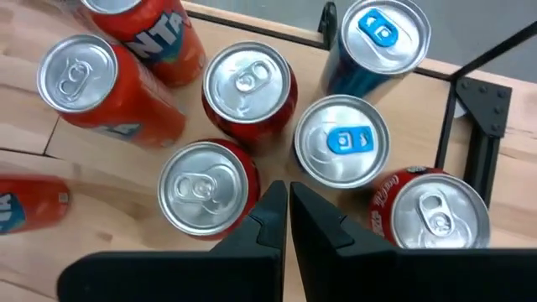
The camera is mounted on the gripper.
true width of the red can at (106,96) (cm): 6.0
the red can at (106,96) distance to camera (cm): 17.1
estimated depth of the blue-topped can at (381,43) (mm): 155
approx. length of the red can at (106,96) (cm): 12.0
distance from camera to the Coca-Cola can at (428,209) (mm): 152
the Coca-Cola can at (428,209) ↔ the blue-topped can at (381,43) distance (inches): 3.8
